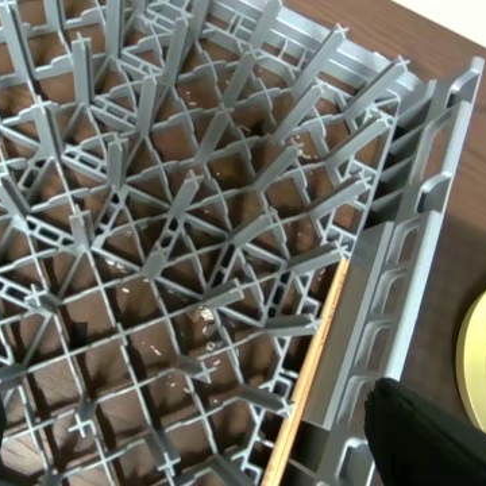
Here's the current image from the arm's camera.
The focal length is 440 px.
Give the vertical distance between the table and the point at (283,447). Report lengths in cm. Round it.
2 centimeters
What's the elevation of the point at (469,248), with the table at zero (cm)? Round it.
0 centimeters
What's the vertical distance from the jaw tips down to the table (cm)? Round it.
25 centimeters
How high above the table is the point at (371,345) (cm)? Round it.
7 centimeters
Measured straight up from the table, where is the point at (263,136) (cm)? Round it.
2 centimeters
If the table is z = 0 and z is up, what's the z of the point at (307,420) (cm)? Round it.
2 centimeters
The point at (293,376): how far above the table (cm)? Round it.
2 centimeters
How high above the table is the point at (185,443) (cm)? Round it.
0 centimeters
